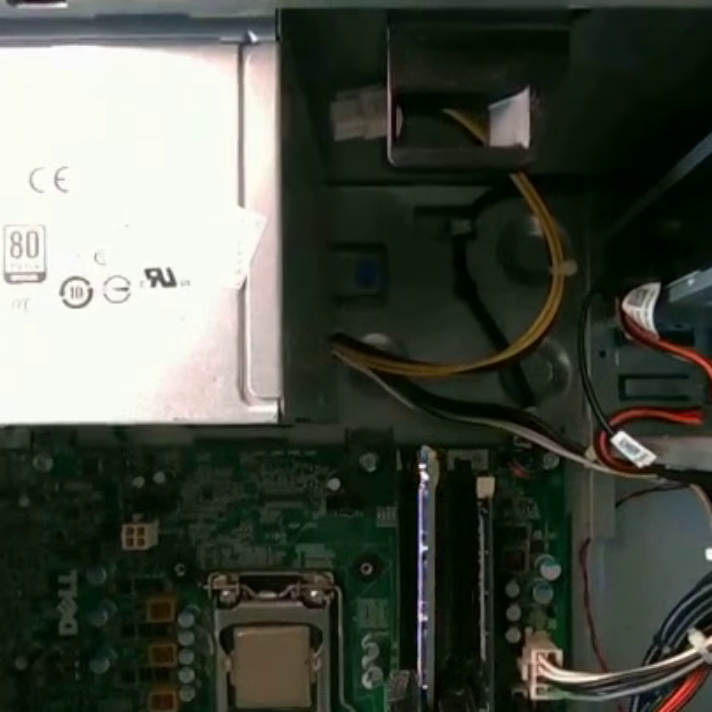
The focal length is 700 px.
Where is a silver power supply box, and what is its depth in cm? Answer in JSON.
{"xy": [39, 230], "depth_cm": 13.7}
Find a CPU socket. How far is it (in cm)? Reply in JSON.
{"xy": [267, 667], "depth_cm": 27.3}
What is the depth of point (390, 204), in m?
0.290
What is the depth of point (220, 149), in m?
0.137
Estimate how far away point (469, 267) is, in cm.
28.9
